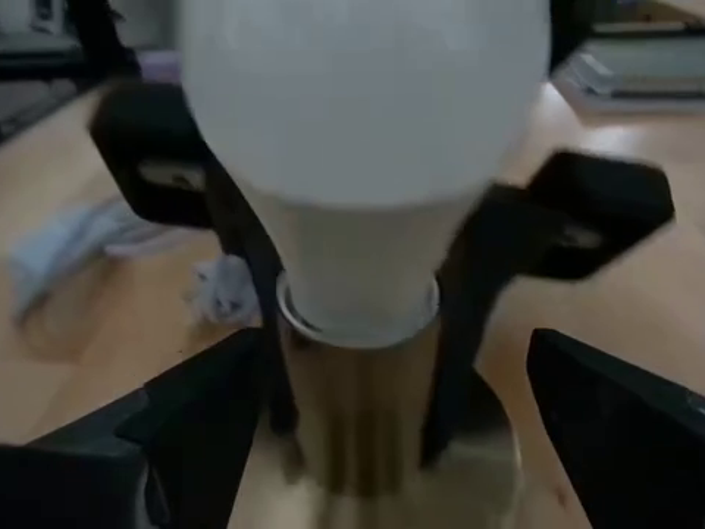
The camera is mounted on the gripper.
How far away does the spot at <416, 94> sit from the point where this was shot, in cm? Number only.
Answer: 6.2
How far away does the spot at <594, 127> sit from the point where this was shot, in cm? Number only.
Answer: 38.0
How far away does the spot at <345, 162> sit from the point where this was shot, in cm? Number only.
Answer: 6.4
